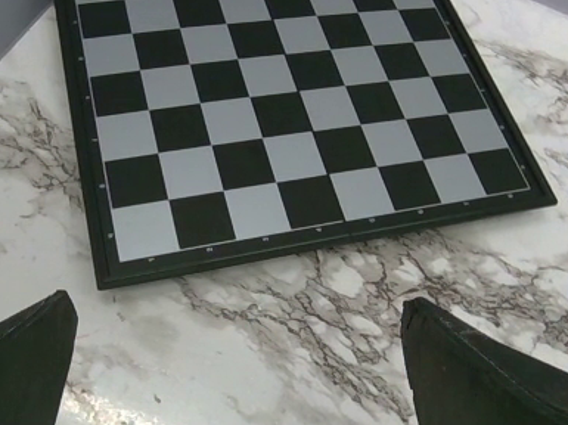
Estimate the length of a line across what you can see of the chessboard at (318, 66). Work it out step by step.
Actual size ≈ 31.5 cm
Edge pixels: (70, 109), (470, 40)
Size in pixels = √((470 - 70)² + (109 - 40)²) = 406 px
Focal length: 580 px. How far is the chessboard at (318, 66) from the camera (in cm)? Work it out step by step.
Distance from the camera = focal length · actual size / size in pixels = 580 · 31.5 / 406 = 45.0 cm
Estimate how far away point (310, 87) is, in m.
0.42
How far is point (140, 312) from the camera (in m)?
0.35
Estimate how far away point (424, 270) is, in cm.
39.0
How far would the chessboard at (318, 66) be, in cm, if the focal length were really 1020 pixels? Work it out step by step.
Distance from the camera = focal length · actual size / size in pixels = 1020 · 31.5 / 406 = 79.1 cm
